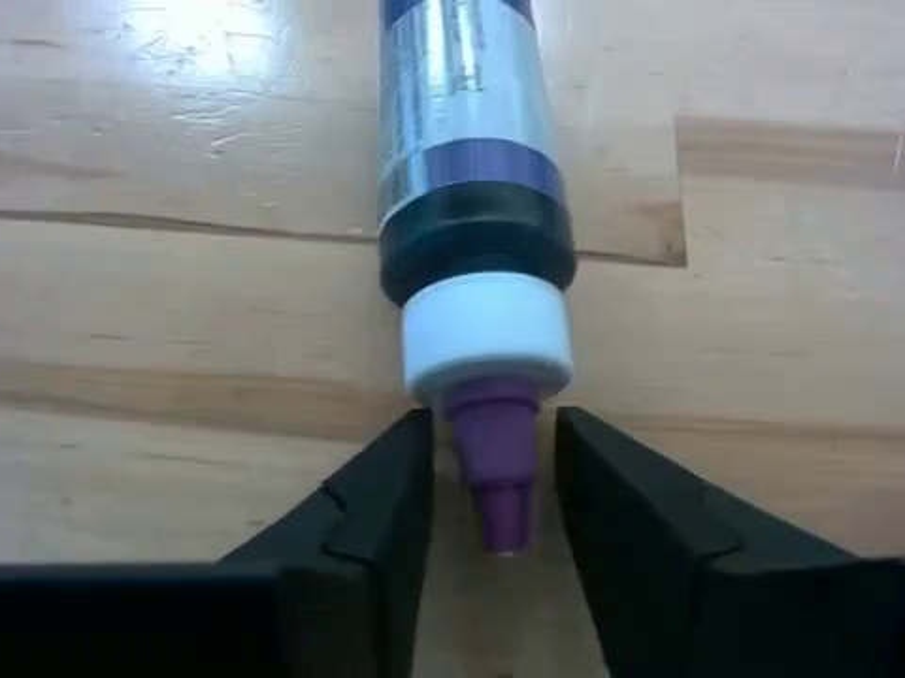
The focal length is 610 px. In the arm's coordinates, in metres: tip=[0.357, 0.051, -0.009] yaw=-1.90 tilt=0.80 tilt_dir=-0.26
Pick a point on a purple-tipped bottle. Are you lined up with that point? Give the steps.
Purple-tipped bottle: pixel (468, 208)
Going straight down, the gripper lands at: (512, 443)
Gap right in the picture ~ -0.007 m
Gap up in the picture ~ 0.028 m
Picture right, in the arm's axes = (cos(yaw), sin(yaw)) = (cos(-1.90), sin(-1.90)) = (-0.323, -0.946)
Picture up, in the arm's axes = (-sin(yaw), cos(yaw)) = (0.946, -0.323)
Move = gap right * picture right + gap up * picture up = -0.007 * (-0.323, -0.946) + 0.028 * (0.946, -0.323) = (0.029, -0.002) m
Goal = tip + move = (0.357, 0.051) + (0.029, -0.002) = (0.386, 0.049) m
Length of the move = sqrt(0.029**2 + (-0.002)**2) = 0.029 m
Lined up (within 0.02 m)? 0.029 >= 0.02, so no
